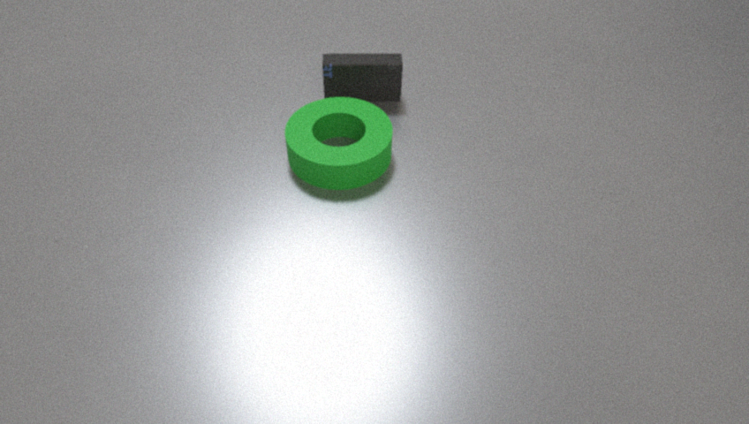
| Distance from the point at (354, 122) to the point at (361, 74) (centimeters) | 4.0 |
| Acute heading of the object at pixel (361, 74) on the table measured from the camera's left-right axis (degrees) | 2 |
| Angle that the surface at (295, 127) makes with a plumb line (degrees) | 90 |
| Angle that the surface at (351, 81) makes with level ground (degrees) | 90 |
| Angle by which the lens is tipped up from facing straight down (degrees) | 43 |
